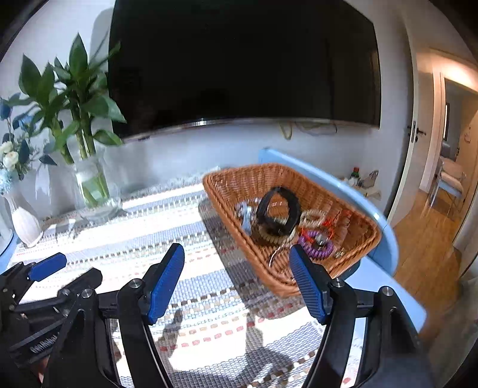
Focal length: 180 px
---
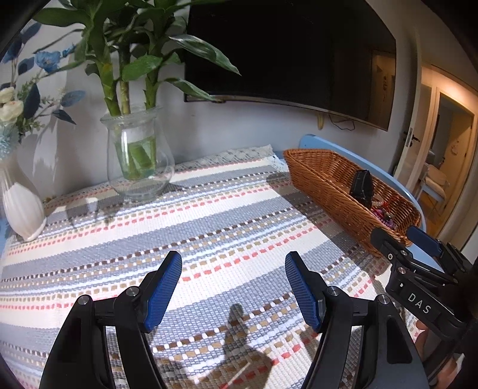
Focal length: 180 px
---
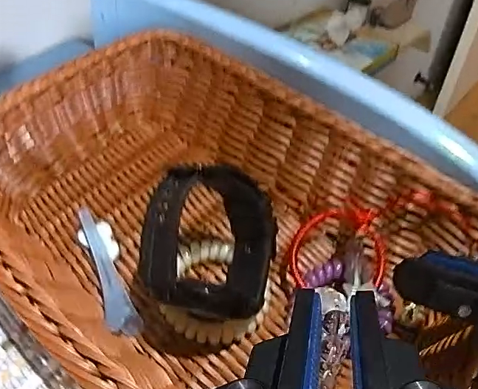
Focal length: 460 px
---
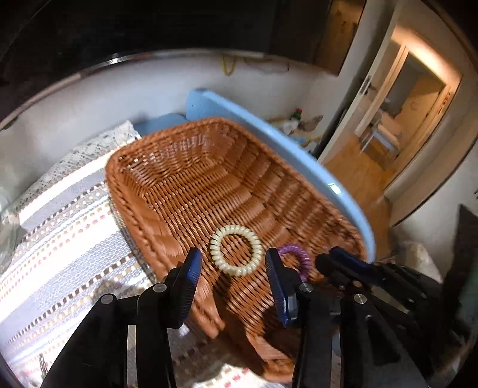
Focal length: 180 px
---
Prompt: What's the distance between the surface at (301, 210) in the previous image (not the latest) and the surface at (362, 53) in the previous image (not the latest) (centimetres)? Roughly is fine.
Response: The distance is about 51 cm.

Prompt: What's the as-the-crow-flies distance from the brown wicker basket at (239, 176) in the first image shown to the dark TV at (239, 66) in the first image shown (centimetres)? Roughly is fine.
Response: I get 25 cm.

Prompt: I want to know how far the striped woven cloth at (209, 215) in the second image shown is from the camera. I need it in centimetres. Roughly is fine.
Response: Close to 28 cm.

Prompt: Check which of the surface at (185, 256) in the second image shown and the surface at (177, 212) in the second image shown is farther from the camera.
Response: The surface at (177, 212) in the second image shown is further away.

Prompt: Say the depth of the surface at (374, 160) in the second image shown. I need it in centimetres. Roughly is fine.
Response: Around 95 cm.

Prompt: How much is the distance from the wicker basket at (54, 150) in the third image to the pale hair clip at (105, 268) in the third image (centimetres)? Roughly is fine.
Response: Best guess: 10 cm.

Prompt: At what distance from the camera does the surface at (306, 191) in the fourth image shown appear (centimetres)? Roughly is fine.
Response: Close to 22 cm.

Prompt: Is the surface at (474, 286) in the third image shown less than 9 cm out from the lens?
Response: no

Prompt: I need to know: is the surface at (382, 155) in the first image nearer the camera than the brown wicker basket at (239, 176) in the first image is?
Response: no

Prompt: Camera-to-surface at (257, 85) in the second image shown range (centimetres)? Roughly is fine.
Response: Estimated at 29 cm.

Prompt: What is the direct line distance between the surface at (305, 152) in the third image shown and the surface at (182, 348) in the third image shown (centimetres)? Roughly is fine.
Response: Roughly 13 cm.

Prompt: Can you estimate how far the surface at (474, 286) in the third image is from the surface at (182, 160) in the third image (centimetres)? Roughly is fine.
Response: Close to 20 cm.

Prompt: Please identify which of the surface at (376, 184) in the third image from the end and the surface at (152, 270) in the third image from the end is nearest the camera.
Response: Pretty sure it's the surface at (152, 270) in the third image from the end.

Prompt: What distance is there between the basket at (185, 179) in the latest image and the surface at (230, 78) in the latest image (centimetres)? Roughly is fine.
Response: Looks like 32 cm.

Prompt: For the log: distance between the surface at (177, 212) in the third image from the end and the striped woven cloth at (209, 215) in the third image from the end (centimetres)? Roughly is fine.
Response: I get 5 cm.

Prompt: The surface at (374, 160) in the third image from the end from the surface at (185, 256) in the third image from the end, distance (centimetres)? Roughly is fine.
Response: It comes to 129 cm.

